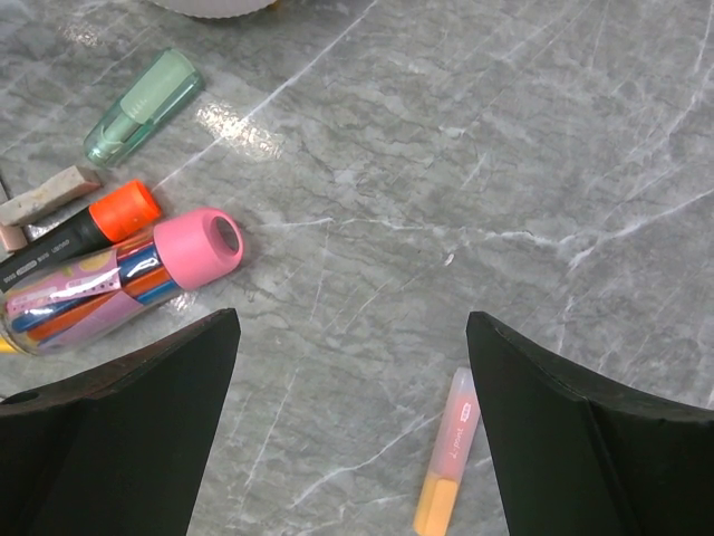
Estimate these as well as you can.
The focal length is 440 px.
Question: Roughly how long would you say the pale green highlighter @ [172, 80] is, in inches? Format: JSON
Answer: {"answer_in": 3.3}

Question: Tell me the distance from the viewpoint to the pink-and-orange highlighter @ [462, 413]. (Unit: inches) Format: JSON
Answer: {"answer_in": 11.3}

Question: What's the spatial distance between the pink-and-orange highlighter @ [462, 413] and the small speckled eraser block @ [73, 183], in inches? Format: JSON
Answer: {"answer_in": 11.0}

